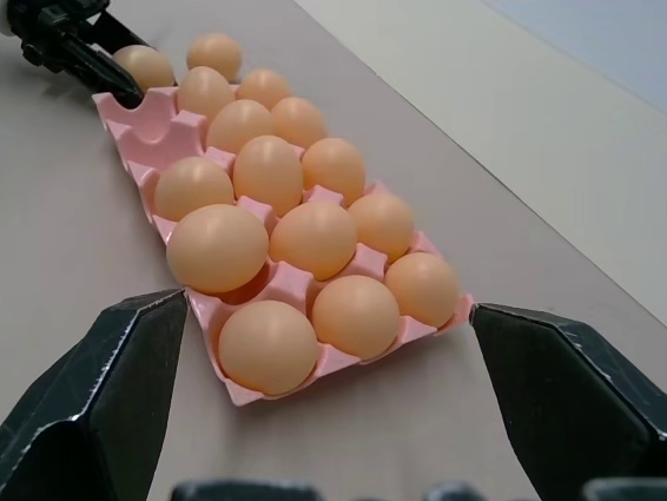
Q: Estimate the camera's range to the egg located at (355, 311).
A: 20.2 cm
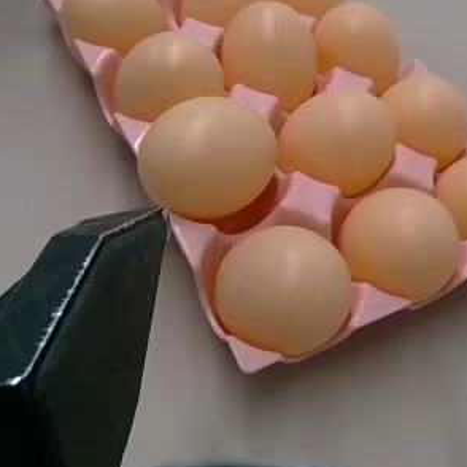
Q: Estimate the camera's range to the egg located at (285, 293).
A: 17.7 cm
